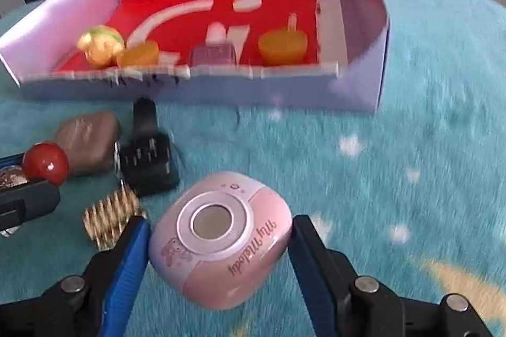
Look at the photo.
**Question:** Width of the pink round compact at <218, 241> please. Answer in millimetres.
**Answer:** I'd estimate 41 millimetres.

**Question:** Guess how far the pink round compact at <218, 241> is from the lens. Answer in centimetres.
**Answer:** Looks like 10.2 centimetres.

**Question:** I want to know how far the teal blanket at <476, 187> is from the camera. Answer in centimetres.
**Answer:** That's 13.8 centimetres.

